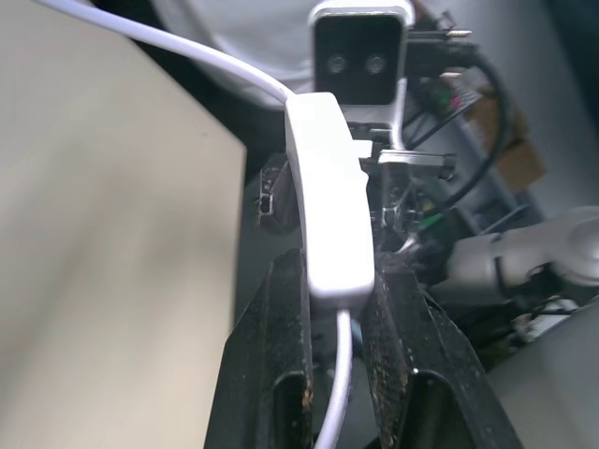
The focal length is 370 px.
The nearer to the camera, of the spot at (412,31) and the spot at (182,274), is the spot at (412,31).
Relative to the camera, the spot at (378,258) sits at a depth of 9 cm.
The distance between the lens and the spot at (476,60) is 18 cm.
Comparing the spot at (233,38) and the spot at (578,222), the more distant object is the spot at (233,38).
From where the picture was taken, the spot at (300,306) is about 7 cm away.
The straight-line distance between the spot at (182,274) and the spot at (578,222) is 33 cm.
